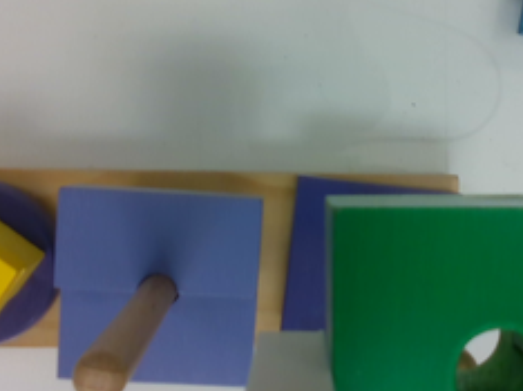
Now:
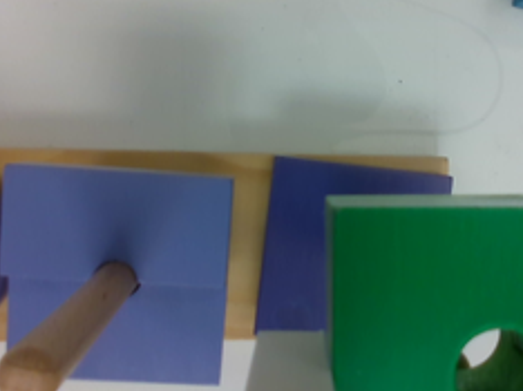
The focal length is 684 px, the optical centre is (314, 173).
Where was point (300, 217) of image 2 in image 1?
[322, 232]
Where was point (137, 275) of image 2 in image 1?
[177, 287]
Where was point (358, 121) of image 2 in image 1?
[374, 142]
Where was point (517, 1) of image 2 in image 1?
[522, 29]
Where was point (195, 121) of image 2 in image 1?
[223, 143]
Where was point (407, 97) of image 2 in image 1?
[420, 118]
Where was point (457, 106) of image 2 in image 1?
[466, 126]
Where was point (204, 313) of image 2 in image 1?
[237, 321]
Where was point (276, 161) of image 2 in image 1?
[299, 181]
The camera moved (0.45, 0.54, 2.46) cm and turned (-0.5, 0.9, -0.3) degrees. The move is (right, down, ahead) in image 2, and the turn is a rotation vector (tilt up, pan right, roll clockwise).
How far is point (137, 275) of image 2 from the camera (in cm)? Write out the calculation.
Match in image 1: (177, 287)
Lens distortion: small
Corrected for the turn = (177, 287) rotated by (0.5, -0.9, 0.3) degrees = (165, 280)
Shift in x = 165 - 137 = 28 px
Pixels from centre = 165 - 314 = -149 px
Depth = (focal length · move right - pixels from centre · move ahead) / shift = (684 · 0.45 - (-149) · 2.46) / 28 = (307.8 - (-366.54)) / 28 = 674.34 / 28 = 24.1 cm
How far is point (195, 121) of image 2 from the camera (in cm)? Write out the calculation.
Match in image 1: (223, 143)
Lens distortion: small
Corrected for the turn = (223, 143) rotated by (0.5, -0.9, 0.3) degrees = (212, 136)
Shift in x = 212 - 195 = 17 px
Pixels from centre = 212 - 314 = -102 px
Depth = (focal length · move right - pixels from centre · move ahead) / shift = (684 · 0.45 - (-102) · 2.46) / 17 = (307.8 - (-250.92)) / 17 = 558.72 / 17 = 32.9 cm
